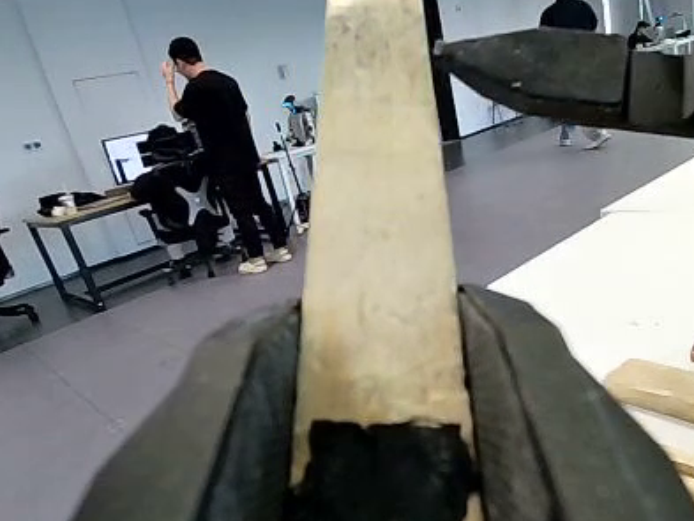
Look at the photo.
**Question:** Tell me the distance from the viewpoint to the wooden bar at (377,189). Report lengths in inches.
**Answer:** Estimated at 3.9 inches.

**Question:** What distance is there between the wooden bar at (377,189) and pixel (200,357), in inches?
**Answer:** approx 1.8 inches

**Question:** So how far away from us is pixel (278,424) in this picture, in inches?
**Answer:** About 2.8 inches.

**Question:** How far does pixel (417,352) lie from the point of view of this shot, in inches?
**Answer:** That's 3.2 inches.

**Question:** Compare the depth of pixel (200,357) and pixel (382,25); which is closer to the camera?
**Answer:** Pixel (200,357) is closer to the camera.

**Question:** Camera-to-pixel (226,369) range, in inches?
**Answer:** Its depth is about 2.6 inches.

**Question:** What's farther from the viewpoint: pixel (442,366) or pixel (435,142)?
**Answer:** Farther: pixel (435,142)

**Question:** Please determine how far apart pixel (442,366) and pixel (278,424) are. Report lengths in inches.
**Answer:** Straight line: 1.0 inches.

